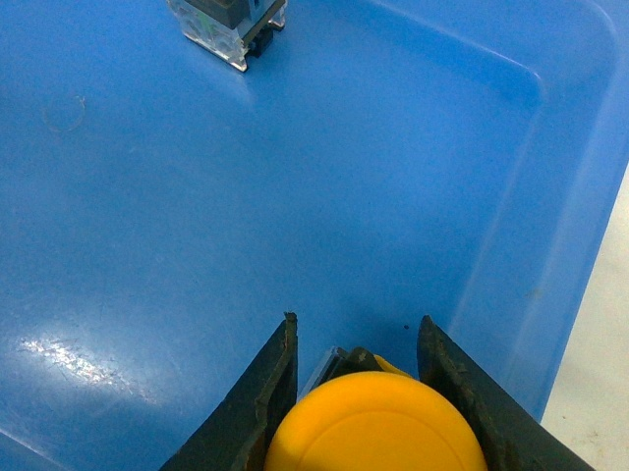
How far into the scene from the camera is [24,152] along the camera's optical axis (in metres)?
0.152

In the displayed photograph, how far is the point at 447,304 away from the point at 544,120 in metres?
0.082

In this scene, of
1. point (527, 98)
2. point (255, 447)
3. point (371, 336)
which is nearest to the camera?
point (255, 447)

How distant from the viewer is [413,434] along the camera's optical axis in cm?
6.7

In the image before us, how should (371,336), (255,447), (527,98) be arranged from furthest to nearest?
(527,98) > (371,336) > (255,447)

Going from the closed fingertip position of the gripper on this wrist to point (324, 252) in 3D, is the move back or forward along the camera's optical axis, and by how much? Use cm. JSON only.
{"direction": "forward", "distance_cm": 4.3}

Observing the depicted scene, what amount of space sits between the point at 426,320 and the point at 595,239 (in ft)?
0.207

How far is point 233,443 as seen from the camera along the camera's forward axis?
0.063m

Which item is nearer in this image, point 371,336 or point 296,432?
point 296,432

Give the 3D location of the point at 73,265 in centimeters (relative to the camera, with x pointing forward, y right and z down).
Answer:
(14.1, -8.9, 0.6)

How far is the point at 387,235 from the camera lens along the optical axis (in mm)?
146

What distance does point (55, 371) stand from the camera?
13.2 centimetres

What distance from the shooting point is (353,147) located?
6.07 inches

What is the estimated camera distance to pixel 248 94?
0.159m

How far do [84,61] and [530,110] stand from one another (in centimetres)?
18.2

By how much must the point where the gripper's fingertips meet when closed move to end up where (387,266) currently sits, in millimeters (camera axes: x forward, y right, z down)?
(43, 15, -16)

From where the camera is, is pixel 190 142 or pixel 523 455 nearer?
pixel 523 455

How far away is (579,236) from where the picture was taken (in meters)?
0.120

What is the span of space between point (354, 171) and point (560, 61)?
0.294ft

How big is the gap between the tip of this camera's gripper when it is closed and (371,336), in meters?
0.039

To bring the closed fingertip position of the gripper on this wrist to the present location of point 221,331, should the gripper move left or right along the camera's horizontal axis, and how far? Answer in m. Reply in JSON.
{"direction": "left", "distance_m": 0.044}

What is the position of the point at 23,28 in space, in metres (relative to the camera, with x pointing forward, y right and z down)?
(0.165, -0.124, -0.091)

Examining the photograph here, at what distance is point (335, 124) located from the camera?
0.156 meters

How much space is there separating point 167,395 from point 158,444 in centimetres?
1.5

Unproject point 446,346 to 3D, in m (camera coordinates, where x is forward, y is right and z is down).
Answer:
(0.087, 0.027, 0.022)
